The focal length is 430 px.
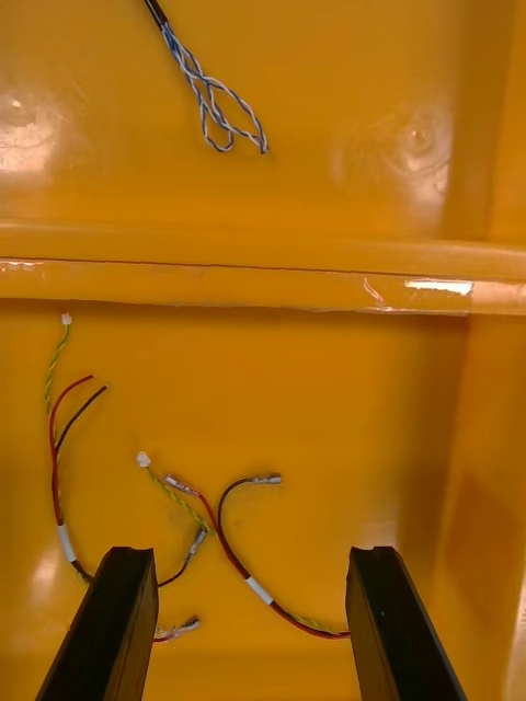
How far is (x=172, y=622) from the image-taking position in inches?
10.65

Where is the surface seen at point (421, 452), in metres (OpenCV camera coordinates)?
(0.103, 0.063, 0.265)

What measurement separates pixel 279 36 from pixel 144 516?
27.3 cm

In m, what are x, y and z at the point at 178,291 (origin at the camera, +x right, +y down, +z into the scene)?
(-0.030, -0.023, 0.174)

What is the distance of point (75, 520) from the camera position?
10.00 inches

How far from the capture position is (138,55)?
0.21 m

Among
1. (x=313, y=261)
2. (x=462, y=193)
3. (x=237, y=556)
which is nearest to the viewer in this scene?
(x=313, y=261)

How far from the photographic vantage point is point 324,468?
261mm

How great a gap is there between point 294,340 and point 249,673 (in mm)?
224

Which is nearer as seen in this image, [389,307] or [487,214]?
[389,307]

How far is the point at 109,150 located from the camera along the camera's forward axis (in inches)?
8.68

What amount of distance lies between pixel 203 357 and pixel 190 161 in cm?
10.4

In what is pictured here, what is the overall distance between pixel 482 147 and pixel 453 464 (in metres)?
0.18

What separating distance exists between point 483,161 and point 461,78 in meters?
0.04

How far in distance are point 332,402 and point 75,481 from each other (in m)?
0.16

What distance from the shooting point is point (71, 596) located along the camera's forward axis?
0.862 feet

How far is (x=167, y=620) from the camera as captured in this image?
0.27 metres

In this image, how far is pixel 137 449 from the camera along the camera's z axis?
0.818 ft

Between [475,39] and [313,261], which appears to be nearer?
[313,261]

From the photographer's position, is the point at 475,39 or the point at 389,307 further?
the point at 475,39

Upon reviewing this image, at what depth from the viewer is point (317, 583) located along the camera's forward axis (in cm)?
27.4

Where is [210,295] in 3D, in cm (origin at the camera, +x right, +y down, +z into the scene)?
(-1.7, -2.2, 17.5)

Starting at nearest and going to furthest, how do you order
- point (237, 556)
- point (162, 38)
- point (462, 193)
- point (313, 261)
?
point (313, 261), point (162, 38), point (462, 193), point (237, 556)
